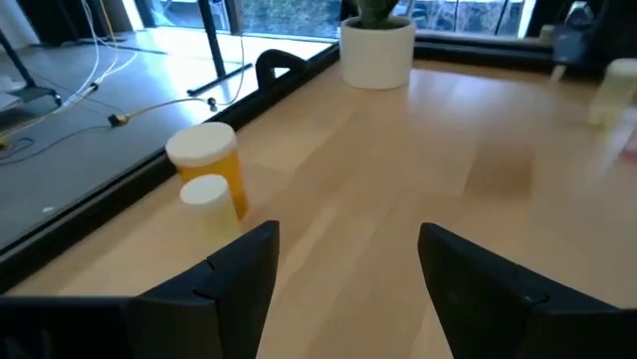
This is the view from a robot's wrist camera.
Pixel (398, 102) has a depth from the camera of 16 in.
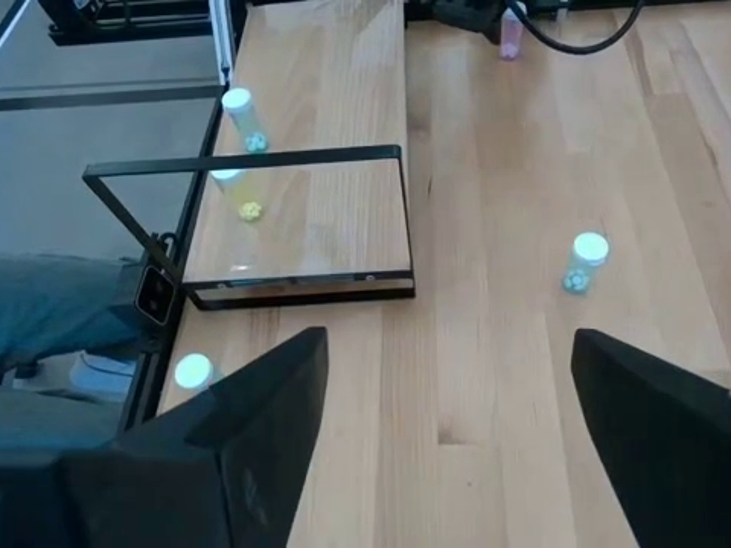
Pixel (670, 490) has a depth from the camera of 3 in.
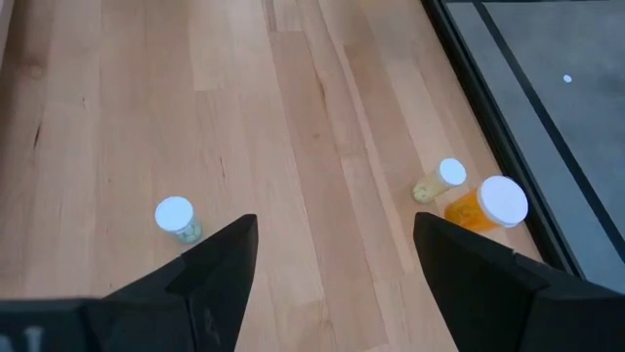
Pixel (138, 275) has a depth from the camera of 11 in.
